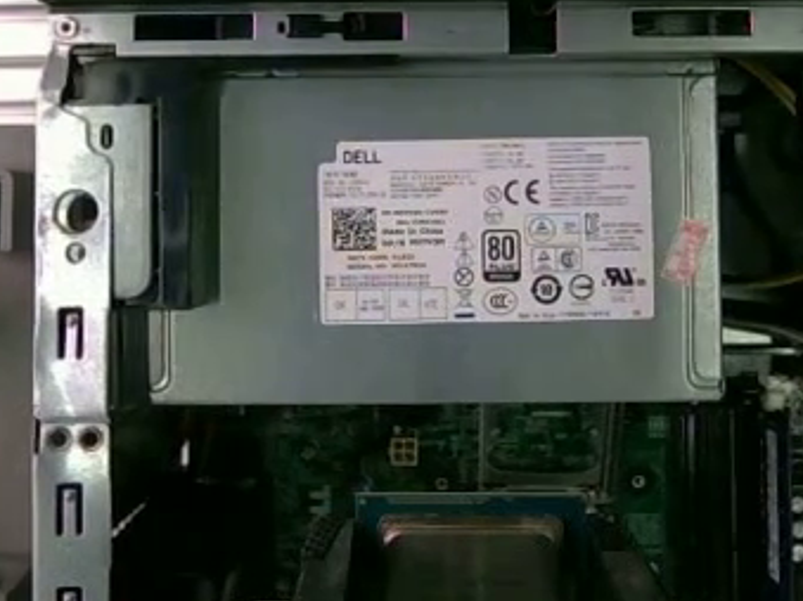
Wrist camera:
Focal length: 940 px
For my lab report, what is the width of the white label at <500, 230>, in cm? approximately 4.2 cm
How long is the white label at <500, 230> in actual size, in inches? approximately 3.0 in
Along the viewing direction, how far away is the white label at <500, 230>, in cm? approximately 21.9 cm
